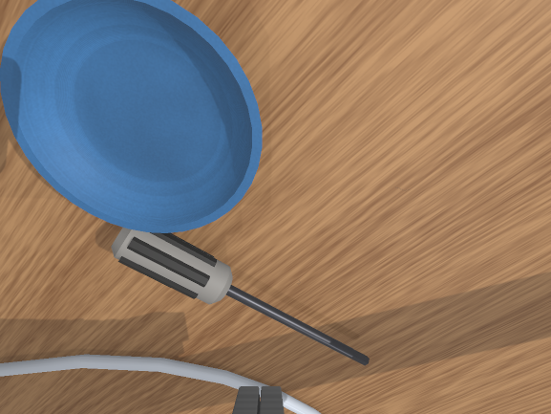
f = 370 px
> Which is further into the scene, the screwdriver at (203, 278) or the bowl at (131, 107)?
screwdriver
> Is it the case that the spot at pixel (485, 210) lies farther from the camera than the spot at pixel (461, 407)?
Nope.
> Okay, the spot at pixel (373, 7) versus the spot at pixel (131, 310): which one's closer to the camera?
spot at pixel (373, 7)
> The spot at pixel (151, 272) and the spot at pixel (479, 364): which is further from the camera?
spot at pixel (479, 364)
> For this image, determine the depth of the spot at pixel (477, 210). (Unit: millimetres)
137
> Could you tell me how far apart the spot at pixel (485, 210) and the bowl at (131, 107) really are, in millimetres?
132
